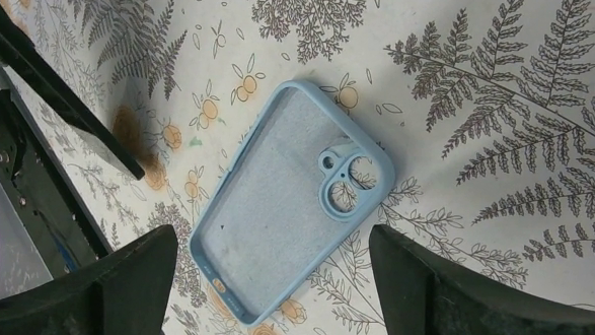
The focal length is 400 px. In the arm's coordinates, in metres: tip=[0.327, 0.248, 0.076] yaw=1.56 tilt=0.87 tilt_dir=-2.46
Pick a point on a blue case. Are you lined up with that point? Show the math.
Blue case: pixel (307, 176)
Where the gripper would land if it went straight down: (350, 197)
Gap right in the image ≈ -0.023 m
Gap up in the image ≈ 0.009 m
Image right, in the arm's axes = (cos(yaw), sin(yaw)) = (cos(1.56), sin(1.56)) = (0.011, 1.000)
Image up, in the arm's axes = (-sin(yaw), cos(yaw)) = (-1.000, 0.011)
Move = gap right × image right + gap up × image up = -0.023 × (0.011, 1.000) + 0.009 × (-1.000, 0.011) = (-0.009, -0.023) m
Target = tip + move = (0.327, 0.248) + (-0.009, -0.023) = (0.318, 0.225) m
Distance to move = √((-0.009)² + (-0.023)²) = 0.025 m
Lined up (within 0.02 m)? 0.025 ≥ 0.02, so no
